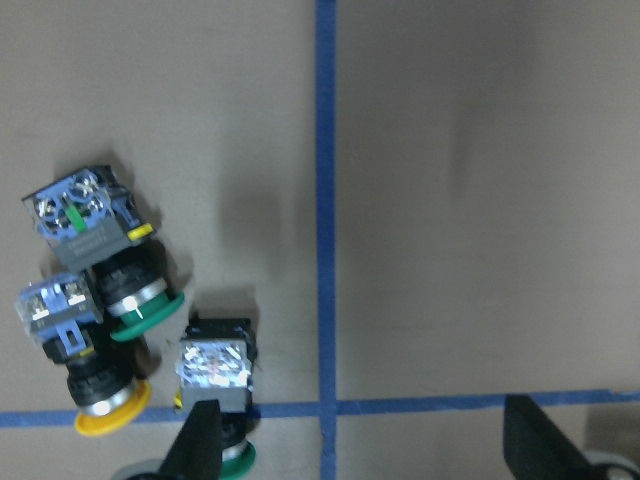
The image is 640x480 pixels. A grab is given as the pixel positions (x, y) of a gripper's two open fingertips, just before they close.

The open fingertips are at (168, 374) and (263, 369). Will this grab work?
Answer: Yes

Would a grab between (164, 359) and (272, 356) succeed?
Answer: Yes

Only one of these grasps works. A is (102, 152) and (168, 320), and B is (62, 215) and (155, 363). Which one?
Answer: A

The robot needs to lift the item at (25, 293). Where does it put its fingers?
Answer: [[22, 259], [194, 324]]

